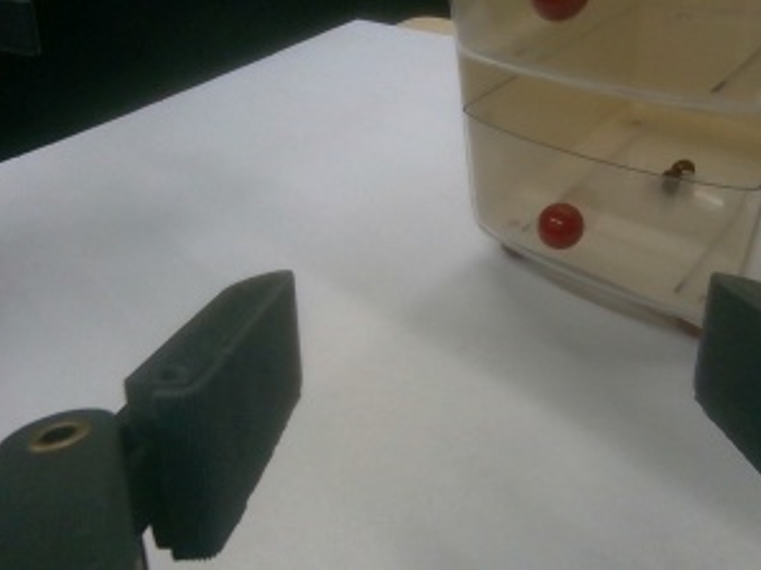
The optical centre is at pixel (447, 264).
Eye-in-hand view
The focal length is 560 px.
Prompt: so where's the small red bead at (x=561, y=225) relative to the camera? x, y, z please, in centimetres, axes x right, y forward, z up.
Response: 4.2, 20.2, 1.4

